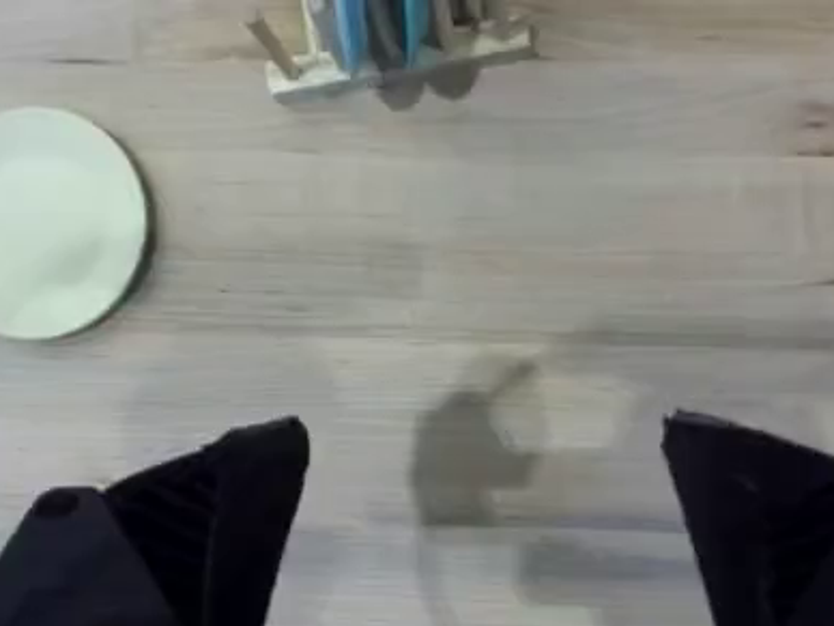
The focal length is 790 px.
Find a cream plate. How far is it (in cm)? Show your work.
Pixel: (33, 226)
Endpoints: (35, 108), (35, 338)
Apparent span = 338 − 108 = 230 px
Real span ≈ 11.7 cm
Distance = focal length × real span / apparent span = 790 × 11.7 / 230 = 40.2 cm
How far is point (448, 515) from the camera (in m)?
0.381
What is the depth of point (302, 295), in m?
0.387
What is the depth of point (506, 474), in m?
0.379
